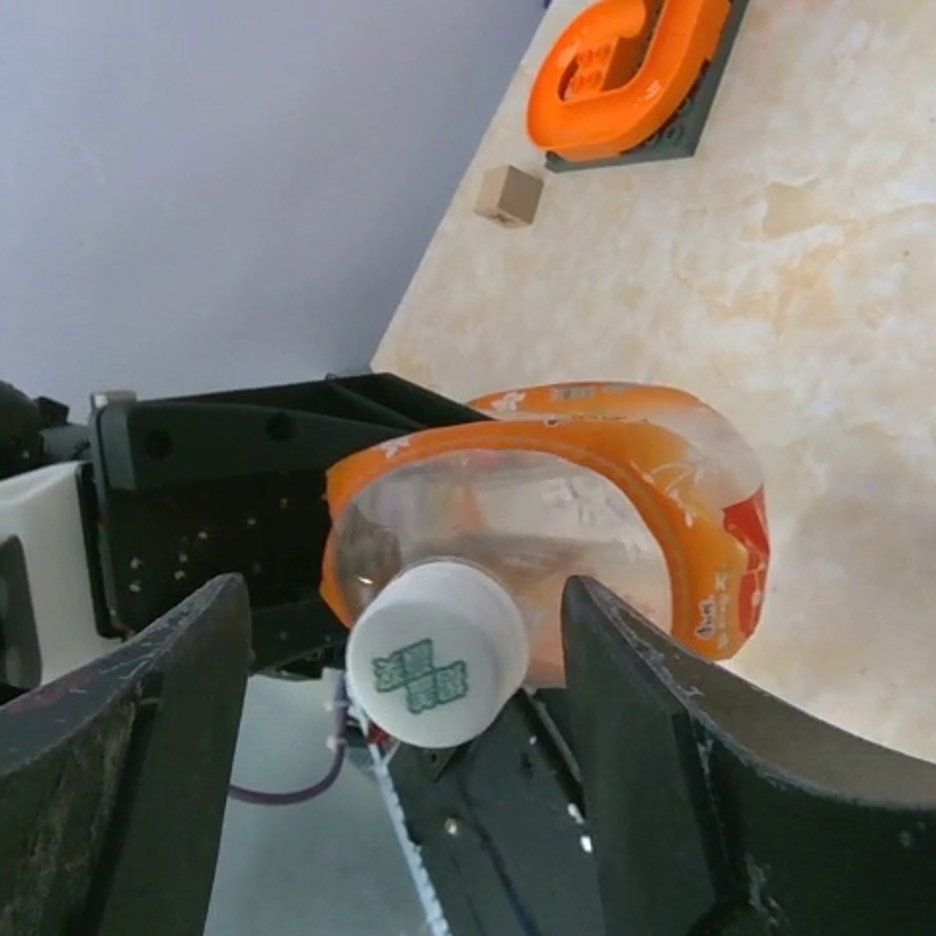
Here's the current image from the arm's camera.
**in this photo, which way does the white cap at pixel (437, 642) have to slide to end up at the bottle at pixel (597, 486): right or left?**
right

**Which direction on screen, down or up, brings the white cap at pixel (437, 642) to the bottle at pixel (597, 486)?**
up

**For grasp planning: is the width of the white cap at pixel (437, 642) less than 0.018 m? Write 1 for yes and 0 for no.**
0

